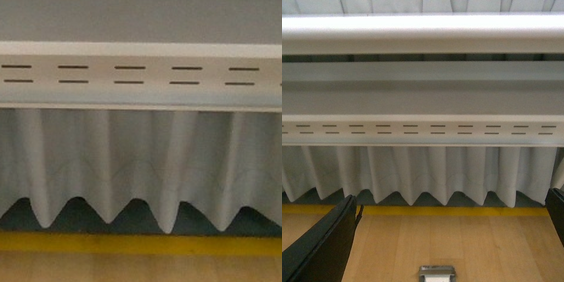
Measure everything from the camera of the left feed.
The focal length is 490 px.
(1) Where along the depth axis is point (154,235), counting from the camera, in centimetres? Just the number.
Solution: 92.4
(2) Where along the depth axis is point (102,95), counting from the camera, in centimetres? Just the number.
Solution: 78.9
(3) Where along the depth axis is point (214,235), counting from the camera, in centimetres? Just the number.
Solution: 93.1
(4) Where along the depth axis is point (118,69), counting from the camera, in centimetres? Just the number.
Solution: 75.2
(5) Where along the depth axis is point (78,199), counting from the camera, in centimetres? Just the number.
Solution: 97.9
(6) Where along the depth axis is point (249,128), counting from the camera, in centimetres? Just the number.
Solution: 100.8
